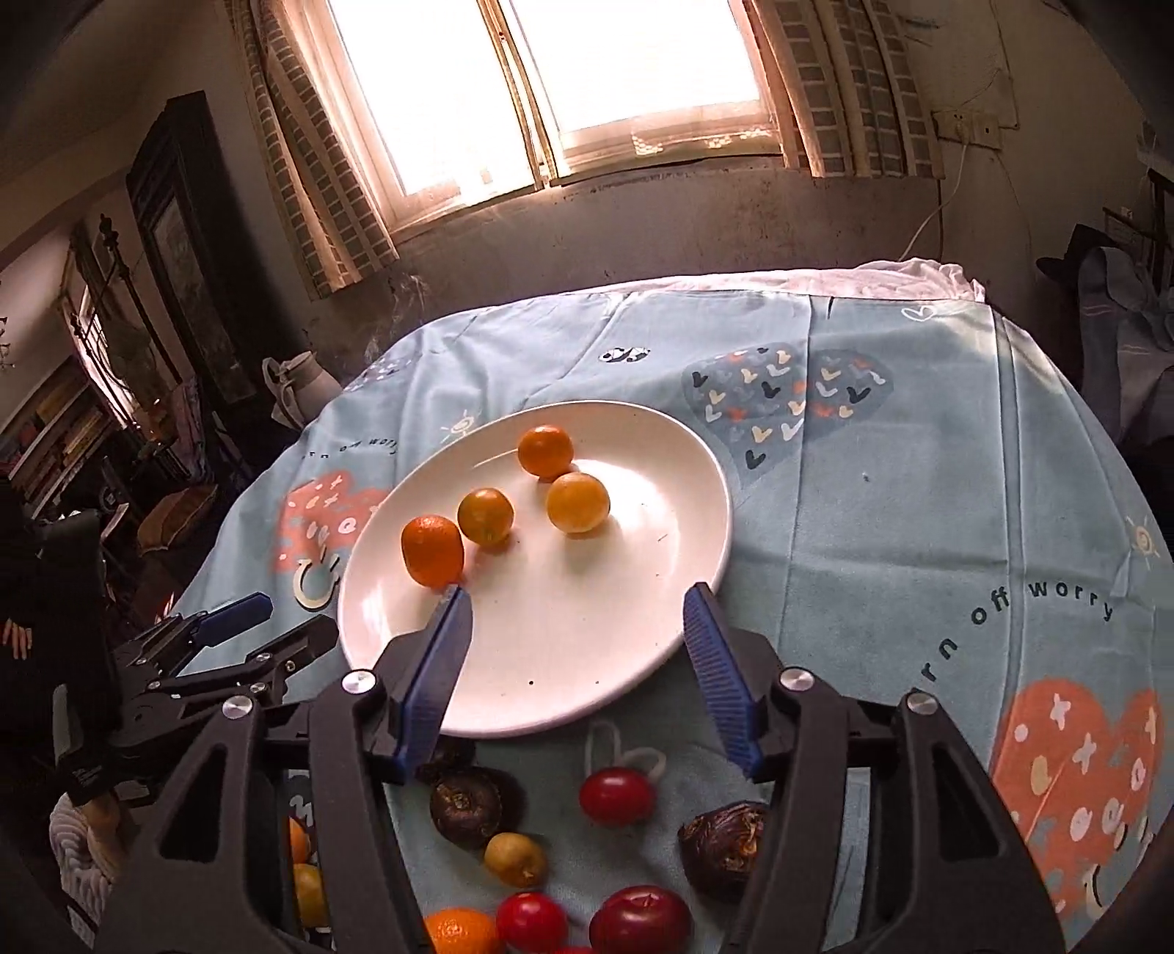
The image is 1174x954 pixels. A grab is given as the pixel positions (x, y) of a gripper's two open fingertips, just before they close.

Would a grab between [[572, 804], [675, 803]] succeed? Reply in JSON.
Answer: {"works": true}

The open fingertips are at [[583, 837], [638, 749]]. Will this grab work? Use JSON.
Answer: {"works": true}

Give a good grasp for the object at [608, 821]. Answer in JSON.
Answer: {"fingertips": [[575, 794], [671, 793]]}

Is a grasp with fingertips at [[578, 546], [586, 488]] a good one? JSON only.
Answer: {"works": true}

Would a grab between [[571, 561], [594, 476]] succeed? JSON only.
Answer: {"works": true}

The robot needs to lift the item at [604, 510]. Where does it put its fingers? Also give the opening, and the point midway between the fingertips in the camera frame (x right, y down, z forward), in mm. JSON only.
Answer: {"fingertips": [[558, 546], [612, 488]], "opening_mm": 52, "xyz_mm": [3, 23, 282]}

